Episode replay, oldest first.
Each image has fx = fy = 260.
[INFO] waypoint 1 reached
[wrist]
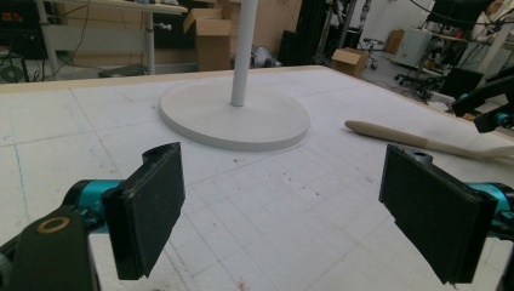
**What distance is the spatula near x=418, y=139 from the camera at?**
That's 37.8 cm.

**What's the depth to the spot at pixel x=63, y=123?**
28.8 cm or so.

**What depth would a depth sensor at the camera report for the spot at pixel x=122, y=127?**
That's 29.9 cm.

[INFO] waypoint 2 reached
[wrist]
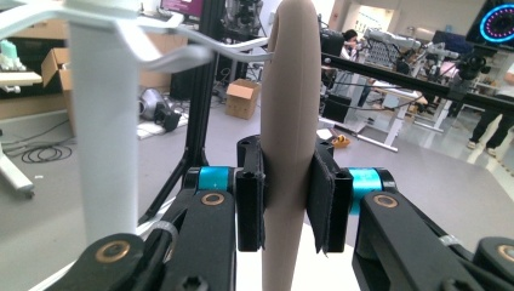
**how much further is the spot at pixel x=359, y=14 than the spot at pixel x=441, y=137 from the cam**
By about 80.3 cm.

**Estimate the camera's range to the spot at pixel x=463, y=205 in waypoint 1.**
The camera is 6.4 cm from the spot at pixel x=463, y=205 in waypoint 1.

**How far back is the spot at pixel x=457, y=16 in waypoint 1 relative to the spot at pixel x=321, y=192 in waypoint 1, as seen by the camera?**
That's about 281.6 cm.

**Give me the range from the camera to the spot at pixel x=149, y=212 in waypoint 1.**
Roughly 7.2 cm from the viewpoint.

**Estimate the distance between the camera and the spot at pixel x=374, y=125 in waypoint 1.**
Somewhere near 37.8 cm.

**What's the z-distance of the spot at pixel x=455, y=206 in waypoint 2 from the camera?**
Depth: 223.5 cm.

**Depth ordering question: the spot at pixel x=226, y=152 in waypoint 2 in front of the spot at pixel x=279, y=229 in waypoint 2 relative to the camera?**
No

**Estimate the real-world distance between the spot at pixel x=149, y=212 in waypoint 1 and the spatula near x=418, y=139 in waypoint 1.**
That's roughly 40.5 cm.

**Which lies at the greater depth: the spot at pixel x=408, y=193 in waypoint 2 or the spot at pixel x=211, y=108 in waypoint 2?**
Probably the spot at pixel x=211, y=108 in waypoint 2.

